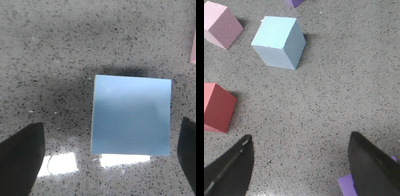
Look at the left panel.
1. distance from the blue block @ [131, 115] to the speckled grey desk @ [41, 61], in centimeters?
11.5 centimeters
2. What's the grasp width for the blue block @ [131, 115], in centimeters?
6.0 centimeters
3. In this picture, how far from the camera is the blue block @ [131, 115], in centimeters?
15.4 centimeters
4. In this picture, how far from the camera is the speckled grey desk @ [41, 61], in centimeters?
21.0 centimeters
